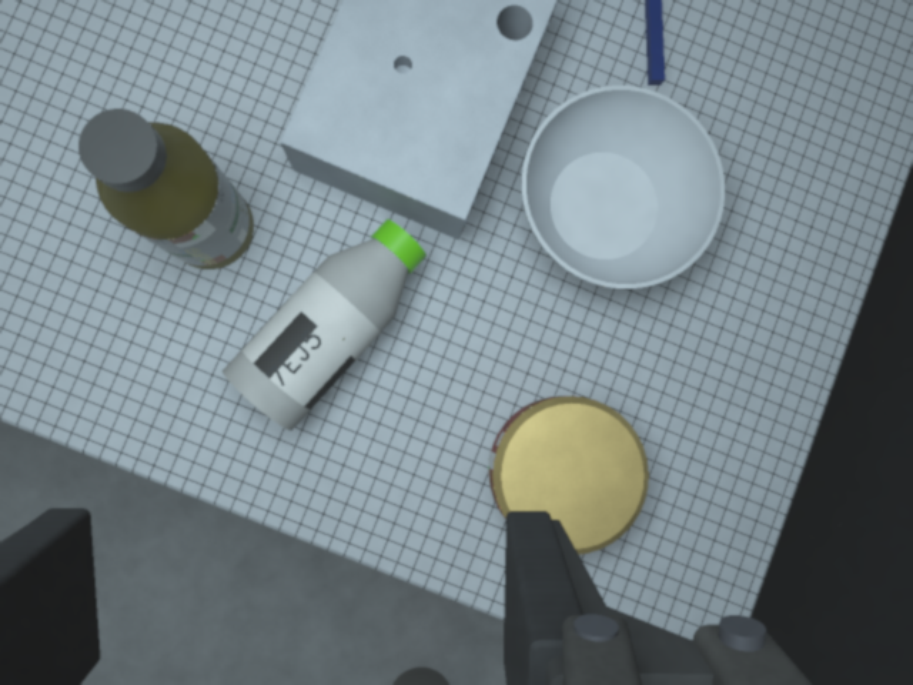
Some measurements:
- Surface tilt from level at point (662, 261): 64 deg
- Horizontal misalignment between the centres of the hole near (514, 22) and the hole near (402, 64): 0.064 meters
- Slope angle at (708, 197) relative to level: 73 deg
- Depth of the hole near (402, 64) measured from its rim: 0.012 meters
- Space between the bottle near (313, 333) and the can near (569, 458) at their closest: 0.086 meters
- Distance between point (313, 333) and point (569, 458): 0.151 meters
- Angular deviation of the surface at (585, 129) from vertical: 31 deg
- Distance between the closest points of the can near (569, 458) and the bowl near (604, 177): 0.061 meters
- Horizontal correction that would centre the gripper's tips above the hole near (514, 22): 0.239 meters
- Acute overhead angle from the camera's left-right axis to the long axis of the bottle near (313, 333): 48 deg
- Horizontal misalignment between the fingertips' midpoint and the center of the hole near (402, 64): 0.203 meters
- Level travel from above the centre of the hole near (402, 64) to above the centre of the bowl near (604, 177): 0.133 meters
